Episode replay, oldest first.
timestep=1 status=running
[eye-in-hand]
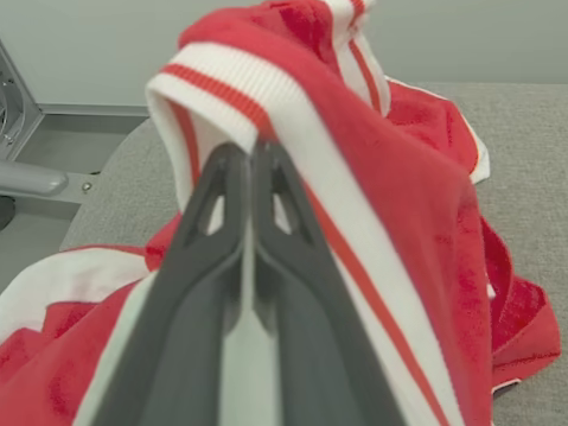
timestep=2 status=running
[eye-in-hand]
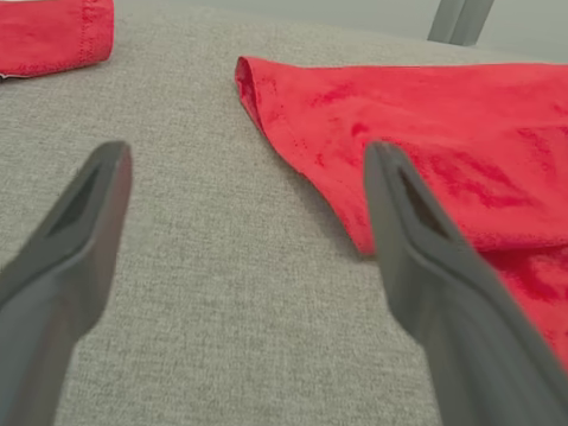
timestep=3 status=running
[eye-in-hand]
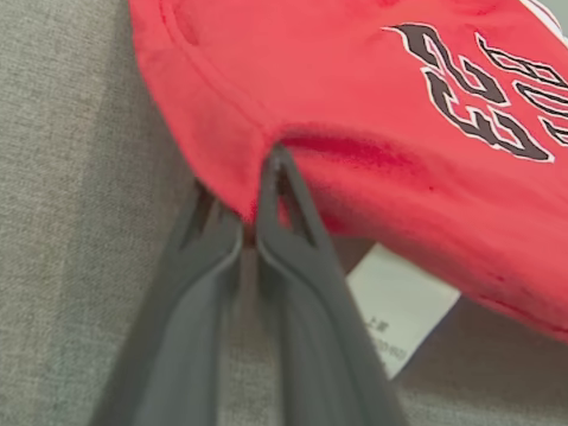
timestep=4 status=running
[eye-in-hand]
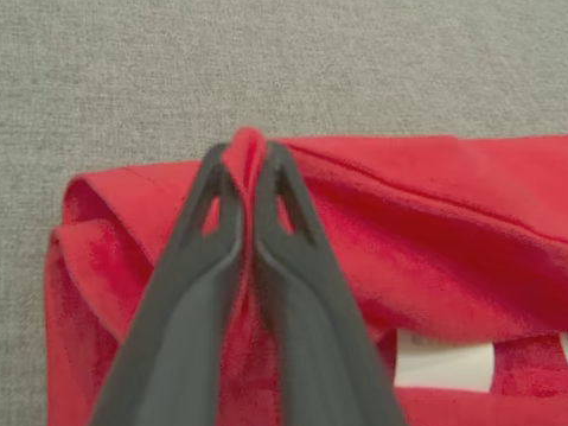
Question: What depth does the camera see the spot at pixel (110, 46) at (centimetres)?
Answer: Close to 18.8 cm.

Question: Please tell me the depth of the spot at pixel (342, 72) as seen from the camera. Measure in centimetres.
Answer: Around 22.0 cm.

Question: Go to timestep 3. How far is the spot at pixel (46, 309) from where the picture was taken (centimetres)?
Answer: I'd estimate 14.6 cm.

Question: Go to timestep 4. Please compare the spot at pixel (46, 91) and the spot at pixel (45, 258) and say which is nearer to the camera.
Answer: Going with the spot at pixel (45, 258).

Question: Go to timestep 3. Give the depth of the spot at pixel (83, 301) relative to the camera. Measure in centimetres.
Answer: It's about 15.2 cm away.

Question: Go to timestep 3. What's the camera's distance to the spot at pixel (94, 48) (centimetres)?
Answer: About 19.8 cm.

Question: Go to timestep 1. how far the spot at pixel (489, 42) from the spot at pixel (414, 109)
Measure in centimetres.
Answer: I'd say 31.4 cm.

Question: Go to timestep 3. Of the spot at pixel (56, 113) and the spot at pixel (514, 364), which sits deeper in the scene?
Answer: The spot at pixel (514, 364) is deeper.

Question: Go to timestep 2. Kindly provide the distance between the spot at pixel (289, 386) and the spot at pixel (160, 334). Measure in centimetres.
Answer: 4.8 cm or so.

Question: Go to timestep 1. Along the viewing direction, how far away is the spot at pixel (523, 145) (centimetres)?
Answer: I'd estimate 31.1 cm.

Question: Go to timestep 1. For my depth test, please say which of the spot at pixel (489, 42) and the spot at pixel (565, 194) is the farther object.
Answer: That would be the spot at pixel (489, 42).

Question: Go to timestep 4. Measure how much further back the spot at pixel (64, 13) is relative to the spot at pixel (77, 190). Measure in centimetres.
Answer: Approximately 4.6 cm.

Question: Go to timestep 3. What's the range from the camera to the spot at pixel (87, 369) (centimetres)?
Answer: 14.5 cm from the camera.

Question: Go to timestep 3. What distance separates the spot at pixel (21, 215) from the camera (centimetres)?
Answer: Somewhere near 15.4 cm.

